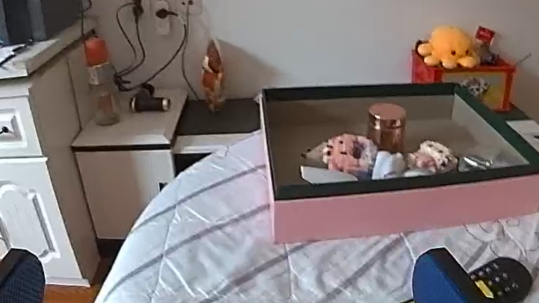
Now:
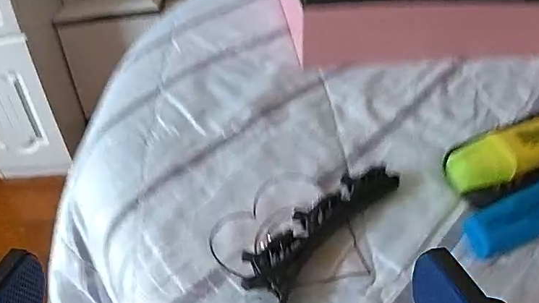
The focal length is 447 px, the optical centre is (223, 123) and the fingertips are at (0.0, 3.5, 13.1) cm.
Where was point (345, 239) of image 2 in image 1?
out of view
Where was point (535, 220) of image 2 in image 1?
out of view
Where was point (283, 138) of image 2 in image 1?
[249, 302]
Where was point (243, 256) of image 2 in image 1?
out of view
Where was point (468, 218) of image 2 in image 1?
out of view
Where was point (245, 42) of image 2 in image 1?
[232, 218]
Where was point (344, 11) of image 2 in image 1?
[307, 203]
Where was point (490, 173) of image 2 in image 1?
out of view
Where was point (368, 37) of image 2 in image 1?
[328, 220]
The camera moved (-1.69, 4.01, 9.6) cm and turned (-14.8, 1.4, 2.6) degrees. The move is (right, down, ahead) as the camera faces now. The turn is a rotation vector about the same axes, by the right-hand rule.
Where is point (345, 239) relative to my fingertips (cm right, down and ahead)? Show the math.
Match in image 1: out of view, so can't triangulate
Depth by eye ≈ 18.6 cm
Right of the camera ≈ 5.3 cm
Down from the camera ≈ 5.1 cm
Offset = (right, down, depth) − fingertips = (5.3, 5.1, 18.6) − (0.0, 3.5, 13.1) = (5.3, 1.6, 5.5) cm
Between the fingers? no
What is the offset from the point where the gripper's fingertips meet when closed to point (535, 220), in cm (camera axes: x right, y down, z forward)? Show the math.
Match in image 1: out of view, so can't triangulate
Depth by eye ≈ 16.4 cm
Right of the camera ≈ 14.2 cm
Down from the camera ≈ 4.4 cm
Offset = (right, down, depth) − fingertips = (14.2, 4.4, 16.4) − (0.0, 3.5, 13.1) = (14.2, 0.9, 3.3) cm
Between the fingers? no
